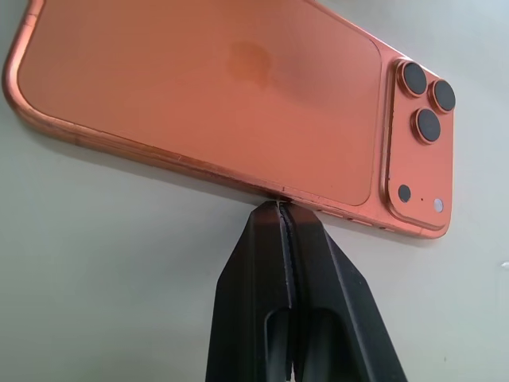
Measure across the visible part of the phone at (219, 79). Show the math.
Physical size ≈ 16.1 cm
Edge pixels: (21, 24), (452, 144)
Size in the image = √((452 − 21)² + (144 − 24)²) = 447 px
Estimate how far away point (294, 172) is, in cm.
9.9
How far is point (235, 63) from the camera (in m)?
0.096
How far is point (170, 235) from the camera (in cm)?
9.1
